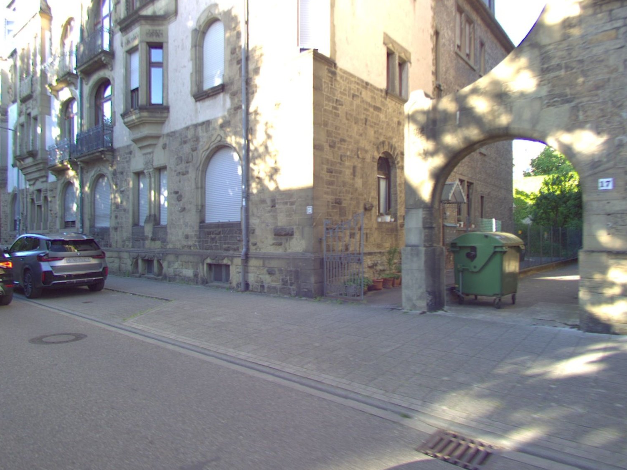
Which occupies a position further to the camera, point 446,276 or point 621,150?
point 446,276

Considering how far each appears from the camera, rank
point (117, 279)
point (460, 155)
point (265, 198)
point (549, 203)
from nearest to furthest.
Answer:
point (460, 155)
point (265, 198)
point (117, 279)
point (549, 203)

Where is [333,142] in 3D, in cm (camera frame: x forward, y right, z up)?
(1003, 46, 216)

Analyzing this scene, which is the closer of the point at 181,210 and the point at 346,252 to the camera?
the point at 346,252

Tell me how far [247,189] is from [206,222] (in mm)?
2133

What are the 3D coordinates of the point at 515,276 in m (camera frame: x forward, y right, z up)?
(8.43, 3.92, -0.79)

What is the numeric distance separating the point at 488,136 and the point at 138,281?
1141cm

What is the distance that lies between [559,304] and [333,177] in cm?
539

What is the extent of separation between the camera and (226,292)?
1077 centimetres

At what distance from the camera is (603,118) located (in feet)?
20.4

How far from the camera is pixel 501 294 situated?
8.02 meters

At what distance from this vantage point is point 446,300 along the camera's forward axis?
26.4 ft

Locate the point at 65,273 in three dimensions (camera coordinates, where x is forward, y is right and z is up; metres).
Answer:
(9.88, -6.11, -0.92)

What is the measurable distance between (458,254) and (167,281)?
864cm

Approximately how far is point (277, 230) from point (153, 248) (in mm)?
5662

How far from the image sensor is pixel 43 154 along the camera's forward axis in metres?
19.0

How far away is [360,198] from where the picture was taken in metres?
11.0

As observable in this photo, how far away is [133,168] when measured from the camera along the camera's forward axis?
566 inches

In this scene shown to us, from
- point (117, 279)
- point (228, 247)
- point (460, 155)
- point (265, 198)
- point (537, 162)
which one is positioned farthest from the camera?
point (537, 162)

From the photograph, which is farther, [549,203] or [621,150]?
[549,203]

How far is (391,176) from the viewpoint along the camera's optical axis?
12.8 metres

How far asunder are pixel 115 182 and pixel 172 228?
4171 mm

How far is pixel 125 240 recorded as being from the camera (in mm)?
14614
